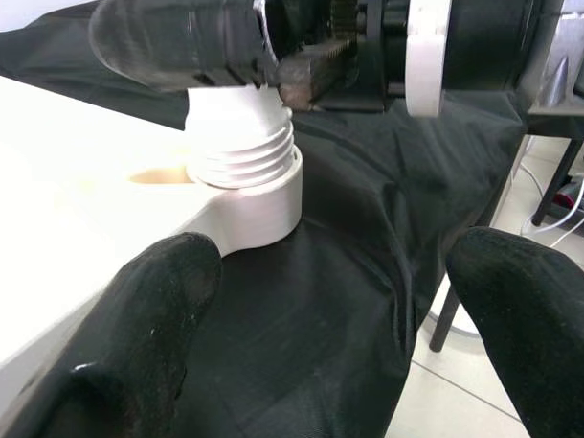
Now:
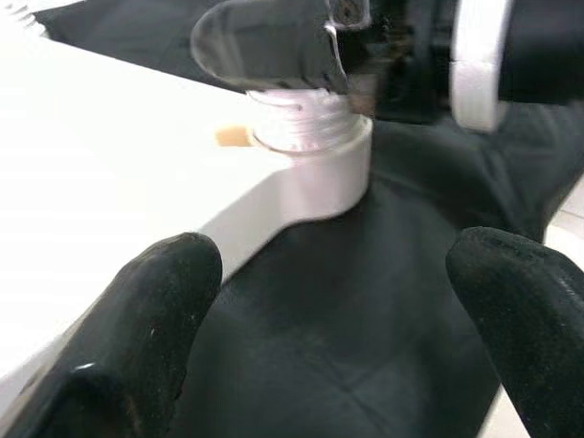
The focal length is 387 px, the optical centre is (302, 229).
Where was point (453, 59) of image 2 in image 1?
moved
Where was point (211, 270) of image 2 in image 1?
on the gripper
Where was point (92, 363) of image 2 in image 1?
on the gripper
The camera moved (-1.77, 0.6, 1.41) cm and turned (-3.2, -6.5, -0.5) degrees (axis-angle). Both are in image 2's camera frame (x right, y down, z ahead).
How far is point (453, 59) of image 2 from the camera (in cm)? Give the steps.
Same point in image 1: it moved, so can't triangulate
Depth ≈ 10.0 cm
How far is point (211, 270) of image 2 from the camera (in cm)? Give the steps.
Same point in image 1: it moves with the camera, so can't triangulate
Depth ≈ 9.2 cm
